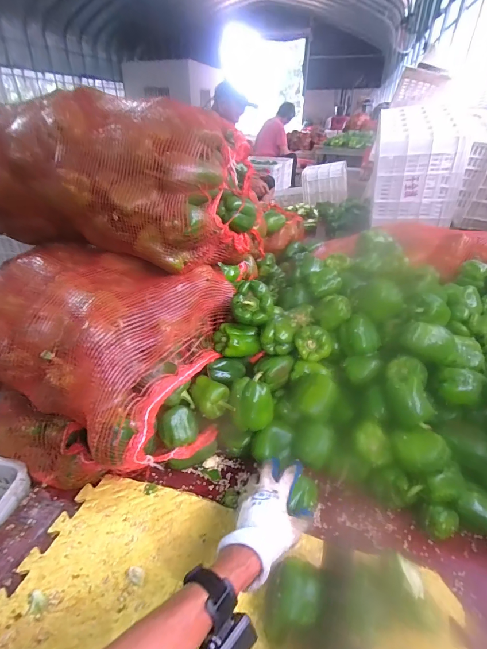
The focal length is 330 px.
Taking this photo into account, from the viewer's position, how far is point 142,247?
635 millimetres

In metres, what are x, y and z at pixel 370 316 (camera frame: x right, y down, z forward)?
(0.243, -0.016, 0.637)

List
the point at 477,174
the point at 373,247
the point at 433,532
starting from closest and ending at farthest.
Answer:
the point at 433,532 < the point at 373,247 < the point at 477,174

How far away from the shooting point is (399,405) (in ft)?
1.739

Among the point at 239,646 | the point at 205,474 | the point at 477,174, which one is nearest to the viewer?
the point at 239,646

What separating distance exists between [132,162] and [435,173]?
1108mm

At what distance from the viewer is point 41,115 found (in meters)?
0.598

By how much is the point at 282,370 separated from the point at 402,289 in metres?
0.291

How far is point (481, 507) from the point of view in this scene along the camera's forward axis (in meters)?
0.507

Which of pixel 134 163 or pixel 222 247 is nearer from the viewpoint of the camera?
pixel 134 163

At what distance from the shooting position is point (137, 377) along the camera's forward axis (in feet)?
1.733

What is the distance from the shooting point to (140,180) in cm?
58.3

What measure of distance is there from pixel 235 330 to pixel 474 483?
472 mm

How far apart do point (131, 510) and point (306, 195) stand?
229.4 cm

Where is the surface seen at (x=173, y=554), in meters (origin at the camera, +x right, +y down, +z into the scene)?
(-0.104, 0.340, 0.490)

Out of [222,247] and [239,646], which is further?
[222,247]

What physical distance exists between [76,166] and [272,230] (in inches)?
32.33

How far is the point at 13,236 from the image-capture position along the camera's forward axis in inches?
32.85

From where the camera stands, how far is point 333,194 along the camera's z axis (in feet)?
7.566

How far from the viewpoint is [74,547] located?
1.635ft

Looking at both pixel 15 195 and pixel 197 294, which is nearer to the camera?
pixel 197 294

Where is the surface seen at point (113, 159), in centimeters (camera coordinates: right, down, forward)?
(-22.5, -28.7, 57.6)

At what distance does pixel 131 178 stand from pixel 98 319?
10.13 inches
